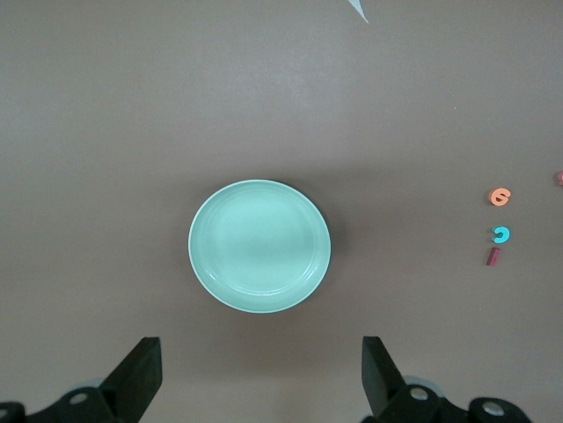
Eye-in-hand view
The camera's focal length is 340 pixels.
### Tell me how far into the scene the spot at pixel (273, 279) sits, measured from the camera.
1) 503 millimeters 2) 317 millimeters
1)

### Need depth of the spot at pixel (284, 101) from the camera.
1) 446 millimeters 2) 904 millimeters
1)

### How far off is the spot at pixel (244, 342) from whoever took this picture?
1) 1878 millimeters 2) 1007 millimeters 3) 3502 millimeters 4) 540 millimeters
4)

